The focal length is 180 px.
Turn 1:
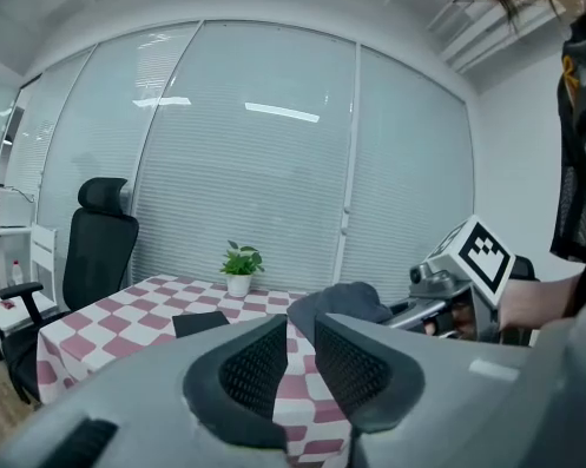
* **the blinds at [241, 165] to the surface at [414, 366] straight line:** 35.2 inches
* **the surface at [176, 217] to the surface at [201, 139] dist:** 16.0 inches
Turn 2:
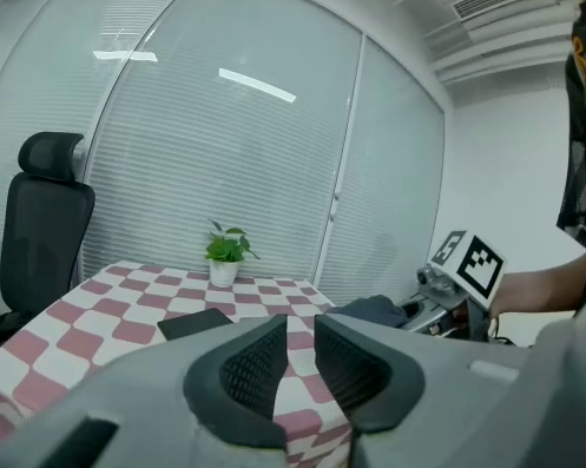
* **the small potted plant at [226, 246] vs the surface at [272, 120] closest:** the small potted plant at [226, 246]
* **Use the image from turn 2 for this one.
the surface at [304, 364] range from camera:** 12.3 inches
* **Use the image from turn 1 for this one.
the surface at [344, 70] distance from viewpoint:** 32.5 inches
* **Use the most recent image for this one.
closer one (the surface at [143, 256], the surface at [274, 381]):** the surface at [274, 381]
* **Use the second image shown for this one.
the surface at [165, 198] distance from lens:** 23.4 inches
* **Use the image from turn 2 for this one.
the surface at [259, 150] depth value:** 27.3 inches
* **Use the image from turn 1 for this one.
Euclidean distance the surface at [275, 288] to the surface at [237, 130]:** 31.7 inches
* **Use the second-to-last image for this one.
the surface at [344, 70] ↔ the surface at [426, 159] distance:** 29.9 inches
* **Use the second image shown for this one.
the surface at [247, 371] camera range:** 2.7 inches
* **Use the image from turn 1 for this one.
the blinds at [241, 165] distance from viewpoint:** 31.7 inches
